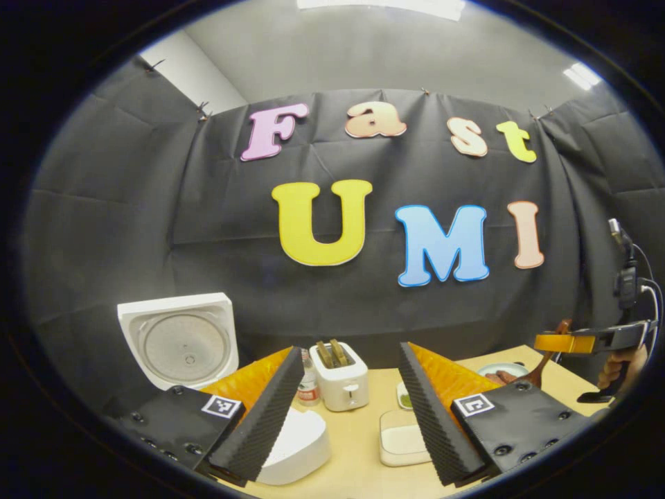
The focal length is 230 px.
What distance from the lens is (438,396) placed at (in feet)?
0.23

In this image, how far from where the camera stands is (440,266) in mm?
754

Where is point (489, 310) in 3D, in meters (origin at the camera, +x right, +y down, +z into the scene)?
(0.647, 0.290, 0.718)

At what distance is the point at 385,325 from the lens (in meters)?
0.78

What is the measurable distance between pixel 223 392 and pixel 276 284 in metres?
0.75

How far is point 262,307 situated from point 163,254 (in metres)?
0.53

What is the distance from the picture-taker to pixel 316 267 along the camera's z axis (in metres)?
0.80

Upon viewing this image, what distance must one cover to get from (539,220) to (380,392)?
107.9cm

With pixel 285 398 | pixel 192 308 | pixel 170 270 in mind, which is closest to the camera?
pixel 285 398

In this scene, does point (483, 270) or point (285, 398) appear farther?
point (483, 270)

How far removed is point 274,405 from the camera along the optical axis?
8.1 cm

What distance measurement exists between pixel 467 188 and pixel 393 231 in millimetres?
381

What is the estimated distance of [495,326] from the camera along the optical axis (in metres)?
0.71

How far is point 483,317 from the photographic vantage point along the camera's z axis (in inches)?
28.44

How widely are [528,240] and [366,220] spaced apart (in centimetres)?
75.0

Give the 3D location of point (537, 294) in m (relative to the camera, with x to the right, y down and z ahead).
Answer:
(0.952, 0.239, 0.675)

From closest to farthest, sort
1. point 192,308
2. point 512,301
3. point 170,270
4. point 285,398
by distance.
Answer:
1. point 285,398
2. point 192,308
3. point 512,301
4. point 170,270

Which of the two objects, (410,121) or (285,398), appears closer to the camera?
(285,398)

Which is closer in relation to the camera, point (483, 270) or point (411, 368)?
point (411, 368)

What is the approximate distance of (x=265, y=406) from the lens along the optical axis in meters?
0.07

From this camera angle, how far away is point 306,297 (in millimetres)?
800

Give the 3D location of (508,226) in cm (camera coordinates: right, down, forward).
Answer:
(73.8, -11.7, 71.1)

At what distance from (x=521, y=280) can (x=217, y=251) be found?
1.30 metres
